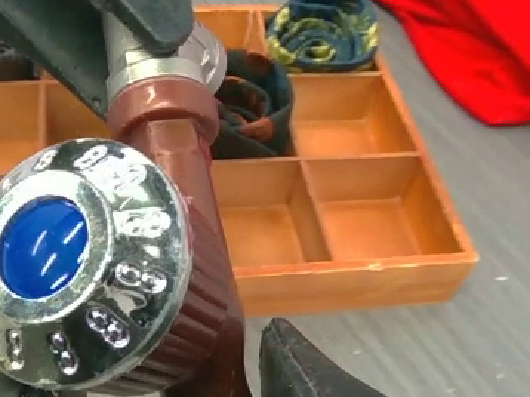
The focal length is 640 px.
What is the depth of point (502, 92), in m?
0.519
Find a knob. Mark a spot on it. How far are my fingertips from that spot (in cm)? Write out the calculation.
Where the fingertips would meet: pixel (170, 333), depth ≈ 14.9 cm
Knob: pixel (92, 280), depth ≈ 9.4 cm
Forward = object depth - fingertip depth = 9.4 - 14.9 = -5.5 cm
Right of the fingertips ≈ -1.0 cm
Down from the fingertips ≈ -1.4 cm
Total distance = sqrt(forward^2 + right^2 + down^2) = sqrt((-5.5)^2 + (-1.0)^2 + (-1.4)^2) = 5.8 cm
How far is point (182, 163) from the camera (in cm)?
14.4
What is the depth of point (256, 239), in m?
0.431
